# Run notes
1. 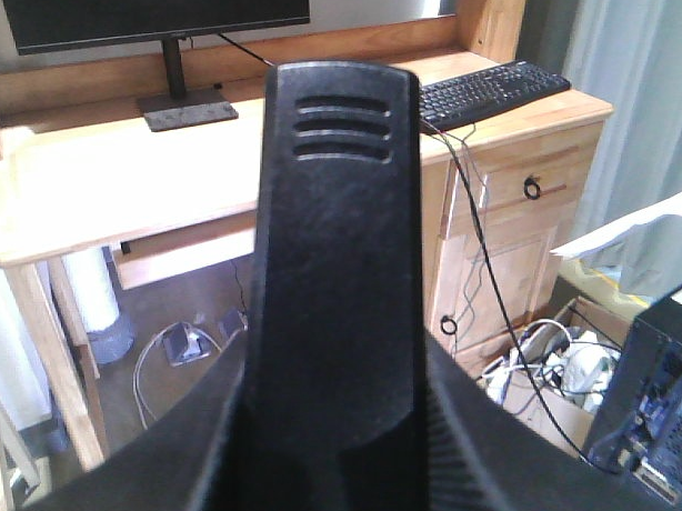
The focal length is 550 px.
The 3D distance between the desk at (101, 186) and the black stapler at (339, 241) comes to 802 mm.
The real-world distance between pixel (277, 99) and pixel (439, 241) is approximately 1030 mm.
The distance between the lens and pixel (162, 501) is 62 mm.
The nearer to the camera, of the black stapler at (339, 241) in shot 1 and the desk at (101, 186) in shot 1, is the black stapler.
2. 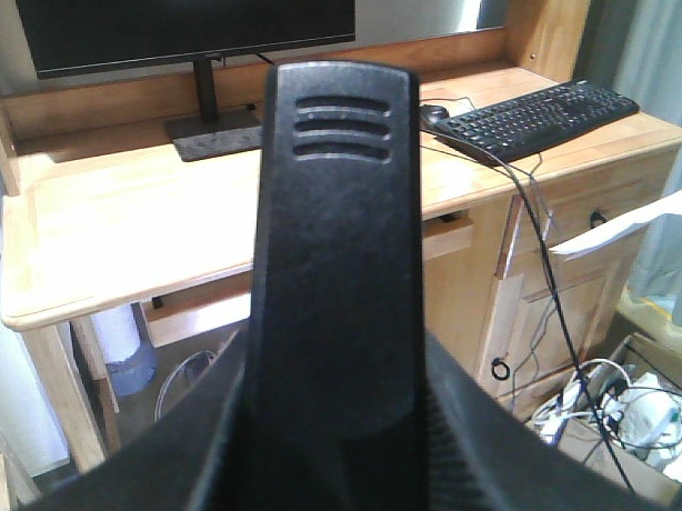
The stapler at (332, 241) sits 104 mm from the camera.
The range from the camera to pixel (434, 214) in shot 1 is 1080 mm.
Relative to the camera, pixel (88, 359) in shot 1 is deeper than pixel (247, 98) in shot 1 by 259 mm.
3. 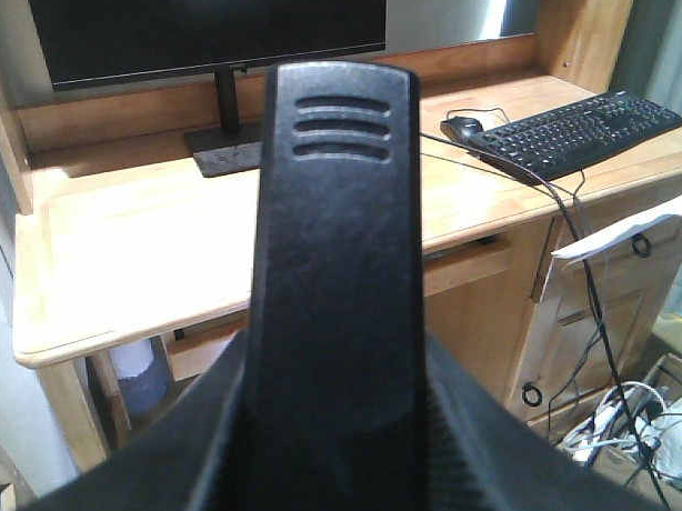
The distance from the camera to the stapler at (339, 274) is 101 mm.
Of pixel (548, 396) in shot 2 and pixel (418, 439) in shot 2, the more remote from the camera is pixel (548, 396) in shot 2.
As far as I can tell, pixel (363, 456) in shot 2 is 94 mm from the camera.
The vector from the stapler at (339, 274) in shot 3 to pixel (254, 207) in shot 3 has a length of 657 mm.
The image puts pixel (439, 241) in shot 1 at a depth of 1121 mm.
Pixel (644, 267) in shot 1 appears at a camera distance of 1631 mm.
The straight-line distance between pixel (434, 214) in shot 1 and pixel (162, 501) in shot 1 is 1044 mm.
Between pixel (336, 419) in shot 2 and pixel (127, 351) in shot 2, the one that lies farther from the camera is pixel (127, 351) in shot 2.
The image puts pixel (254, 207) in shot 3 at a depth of 744 mm.
